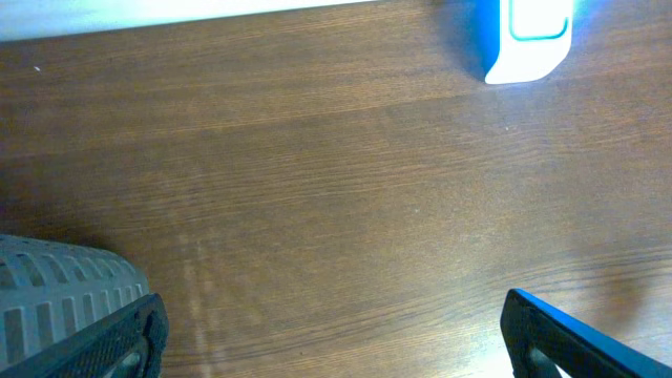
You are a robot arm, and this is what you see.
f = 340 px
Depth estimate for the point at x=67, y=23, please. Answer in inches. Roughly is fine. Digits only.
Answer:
16
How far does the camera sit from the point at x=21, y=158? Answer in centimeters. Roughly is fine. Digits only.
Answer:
40
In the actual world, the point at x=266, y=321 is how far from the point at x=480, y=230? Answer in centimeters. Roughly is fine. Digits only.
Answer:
28
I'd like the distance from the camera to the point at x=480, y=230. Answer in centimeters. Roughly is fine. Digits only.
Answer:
42
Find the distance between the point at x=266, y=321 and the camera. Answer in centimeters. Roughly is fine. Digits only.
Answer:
39
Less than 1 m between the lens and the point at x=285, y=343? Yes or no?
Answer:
Yes
